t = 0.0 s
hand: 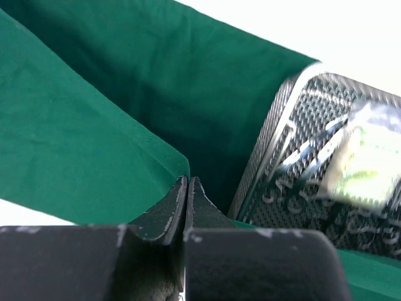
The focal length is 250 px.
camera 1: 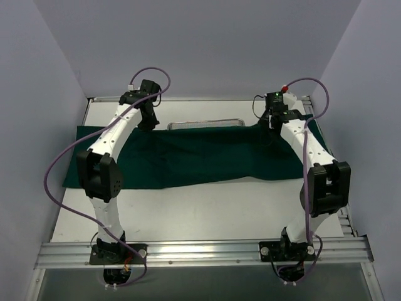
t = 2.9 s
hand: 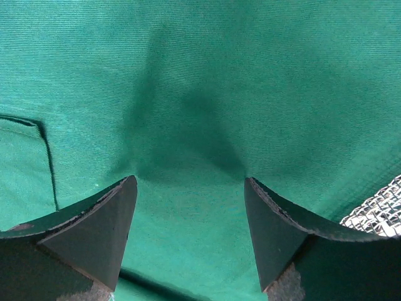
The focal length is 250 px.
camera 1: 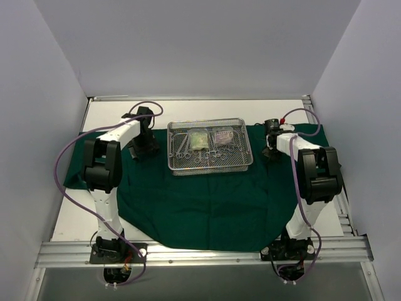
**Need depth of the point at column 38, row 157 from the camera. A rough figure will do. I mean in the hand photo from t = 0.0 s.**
Depth: 307 mm.

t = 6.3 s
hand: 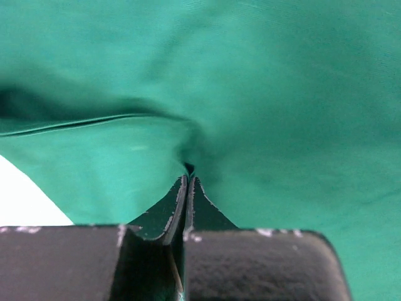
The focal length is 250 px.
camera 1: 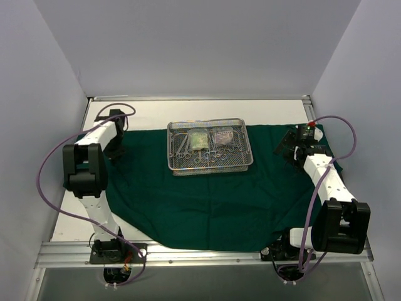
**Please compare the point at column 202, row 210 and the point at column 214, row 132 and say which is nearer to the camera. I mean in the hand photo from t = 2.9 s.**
The point at column 214, row 132, by the look of it.

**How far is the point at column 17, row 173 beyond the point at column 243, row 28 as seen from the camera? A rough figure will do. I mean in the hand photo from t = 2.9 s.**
My estimate is 61 mm.

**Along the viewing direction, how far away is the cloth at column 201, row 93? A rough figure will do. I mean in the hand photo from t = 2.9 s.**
About 122 mm from the camera.

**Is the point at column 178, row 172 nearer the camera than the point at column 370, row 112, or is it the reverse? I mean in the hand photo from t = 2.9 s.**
Pretty sure it's the point at column 370, row 112.

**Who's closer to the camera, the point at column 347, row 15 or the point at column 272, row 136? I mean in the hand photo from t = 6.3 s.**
It's the point at column 347, row 15.

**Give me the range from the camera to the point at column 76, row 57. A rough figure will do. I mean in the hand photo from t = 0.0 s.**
Looks like 266 mm.

